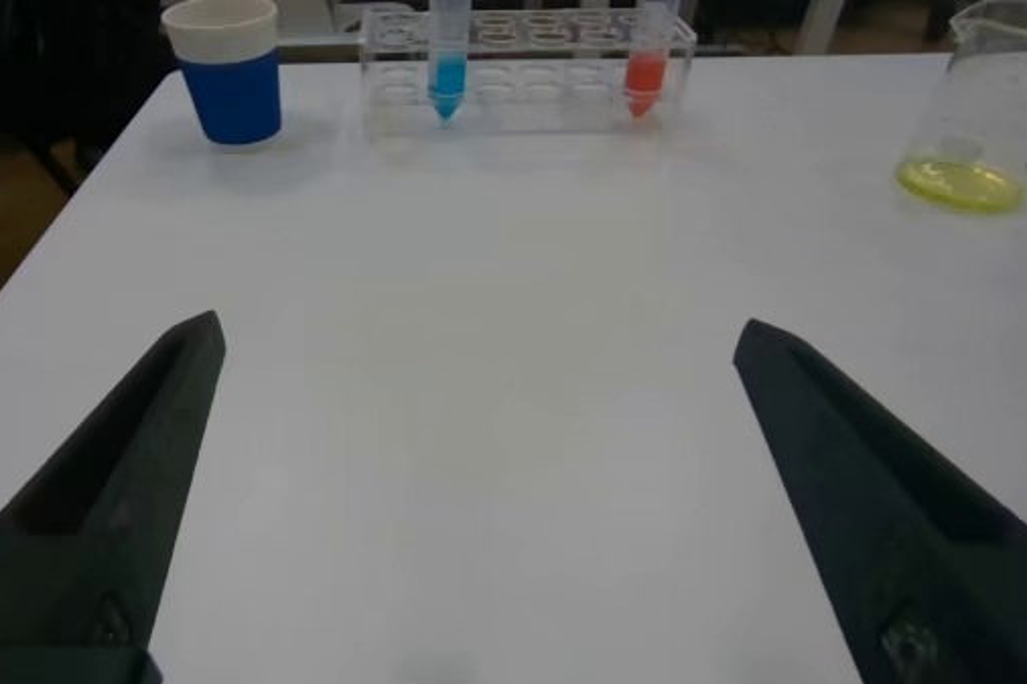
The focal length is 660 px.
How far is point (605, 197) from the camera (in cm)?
43.6
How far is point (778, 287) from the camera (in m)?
0.364
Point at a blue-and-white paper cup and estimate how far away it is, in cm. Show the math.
Pixel: (220, 29)
Edge pixels: (183, 74), (276, 70)
Apparent size = sqrt((276 - 183)^2 + (74 - 70)^2) = 93 px
Real size ≈ 6.4 cm
Distance = focal length * real size / apparent size = 660 * 6.4 / 93 = 45.4 cm
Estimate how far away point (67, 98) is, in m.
1.233
